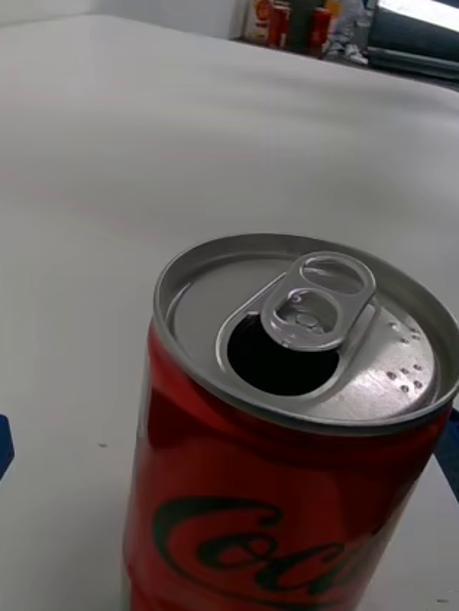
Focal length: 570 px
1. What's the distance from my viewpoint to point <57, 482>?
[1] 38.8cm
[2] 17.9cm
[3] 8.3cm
2
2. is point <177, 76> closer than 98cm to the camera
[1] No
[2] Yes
2
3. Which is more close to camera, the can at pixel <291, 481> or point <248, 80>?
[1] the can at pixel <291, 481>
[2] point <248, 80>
1
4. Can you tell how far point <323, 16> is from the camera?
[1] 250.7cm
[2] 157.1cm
2
